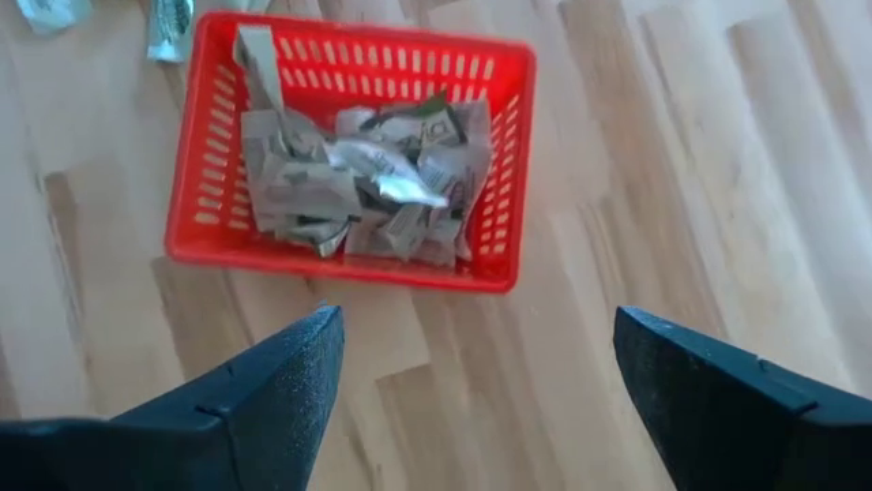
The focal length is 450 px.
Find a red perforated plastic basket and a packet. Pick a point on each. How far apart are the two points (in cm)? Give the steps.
Red perforated plastic basket: pixel (349, 66), depth ~ 22.3 cm
Packet: pixel (170, 25), depth ~ 25.0 cm
Offset in the image plane ~ 11.3 cm
Depth offset = 25.0 - 22.3 = 2.7 cm
Straight-line distance = sqrt(offset in the image plane**2 + depth offset**2) = sqrt(11.3**2 + 2.7**2) = 11.6 cm
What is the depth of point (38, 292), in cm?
24.3
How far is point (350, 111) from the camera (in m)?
0.246
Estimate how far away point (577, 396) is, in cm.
24.3
